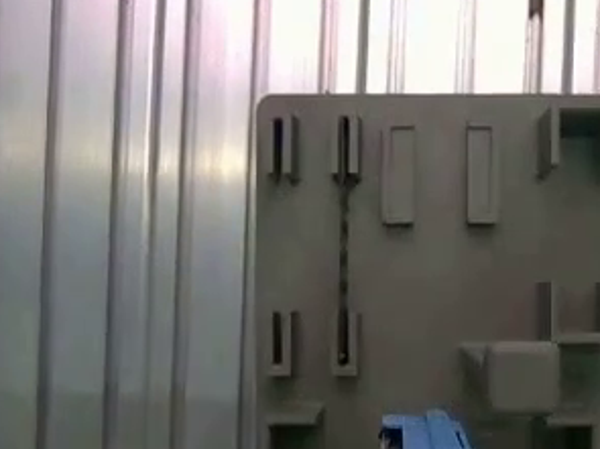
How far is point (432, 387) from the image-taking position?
450 mm

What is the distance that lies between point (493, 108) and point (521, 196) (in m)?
0.052

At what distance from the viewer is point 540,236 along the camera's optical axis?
0.449 m

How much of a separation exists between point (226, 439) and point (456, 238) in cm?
17.8

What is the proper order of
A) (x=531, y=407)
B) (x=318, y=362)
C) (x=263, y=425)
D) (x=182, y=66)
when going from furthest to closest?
(x=182, y=66), (x=318, y=362), (x=263, y=425), (x=531, y=407)

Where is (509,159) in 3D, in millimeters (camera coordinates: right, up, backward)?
(119, 37, -455)

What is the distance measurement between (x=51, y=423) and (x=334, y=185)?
0.715ft

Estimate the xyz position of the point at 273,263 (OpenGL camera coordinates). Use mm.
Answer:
(-14, -23, -469)

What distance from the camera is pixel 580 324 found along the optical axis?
0.436m

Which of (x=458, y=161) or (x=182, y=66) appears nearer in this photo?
(x=458, y=161)

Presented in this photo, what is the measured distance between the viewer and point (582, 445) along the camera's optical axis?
40.6cm

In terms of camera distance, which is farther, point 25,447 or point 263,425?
point 25,447

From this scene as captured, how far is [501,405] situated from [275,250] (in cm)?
19.3

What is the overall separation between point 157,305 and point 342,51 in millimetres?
183

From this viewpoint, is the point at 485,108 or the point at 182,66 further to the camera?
the point at 182,66

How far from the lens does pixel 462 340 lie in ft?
1.476

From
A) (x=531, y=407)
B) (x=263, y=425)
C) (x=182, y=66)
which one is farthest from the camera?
(x=182, y=66)

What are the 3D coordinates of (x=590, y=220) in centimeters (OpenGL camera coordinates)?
(16.5, 0.3, -44.8)

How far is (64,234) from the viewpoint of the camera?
1.620 feet

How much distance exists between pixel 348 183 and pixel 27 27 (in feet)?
0.699

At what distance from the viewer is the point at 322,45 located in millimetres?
487

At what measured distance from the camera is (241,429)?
47.5 cm

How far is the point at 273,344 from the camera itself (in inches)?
17.60
